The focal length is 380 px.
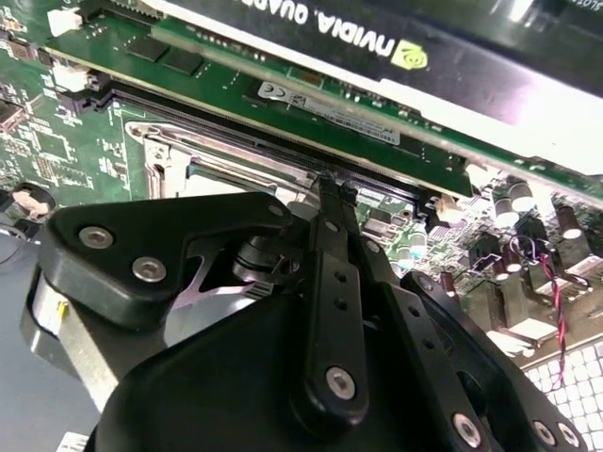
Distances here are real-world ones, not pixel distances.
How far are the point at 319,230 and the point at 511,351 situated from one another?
0.444 feet

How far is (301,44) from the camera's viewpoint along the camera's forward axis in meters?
0.053

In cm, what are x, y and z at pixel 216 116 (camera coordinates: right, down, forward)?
(-3.4, -4.4, 15.1)

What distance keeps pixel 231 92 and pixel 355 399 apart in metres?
0.092

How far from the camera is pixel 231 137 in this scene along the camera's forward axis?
15.1cm

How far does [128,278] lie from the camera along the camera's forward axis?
0.068 meters

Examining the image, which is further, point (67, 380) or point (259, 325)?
point (67, 380)

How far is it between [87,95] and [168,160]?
0.041 m

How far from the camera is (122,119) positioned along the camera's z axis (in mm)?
162

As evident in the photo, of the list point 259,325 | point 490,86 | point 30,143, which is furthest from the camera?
point 30,143

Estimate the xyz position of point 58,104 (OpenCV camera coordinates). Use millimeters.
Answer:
(-105, -53, 162)

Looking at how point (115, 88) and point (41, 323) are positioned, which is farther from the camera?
point (115, 88)

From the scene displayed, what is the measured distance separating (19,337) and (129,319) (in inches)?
7.72

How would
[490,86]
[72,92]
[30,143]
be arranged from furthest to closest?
[30,143]
[72,92]
[490,86]

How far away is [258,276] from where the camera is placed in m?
0.111

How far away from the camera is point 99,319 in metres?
0.070

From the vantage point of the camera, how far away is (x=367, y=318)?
0.099m

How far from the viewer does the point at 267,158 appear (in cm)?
15.8

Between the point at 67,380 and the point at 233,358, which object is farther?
the point at 67,380

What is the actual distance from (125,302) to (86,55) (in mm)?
80

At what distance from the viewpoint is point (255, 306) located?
0.081 metres

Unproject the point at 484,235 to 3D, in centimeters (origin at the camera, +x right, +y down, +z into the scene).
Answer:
(8.4, 0.5, 17.0)

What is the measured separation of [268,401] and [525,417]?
5.5 cm
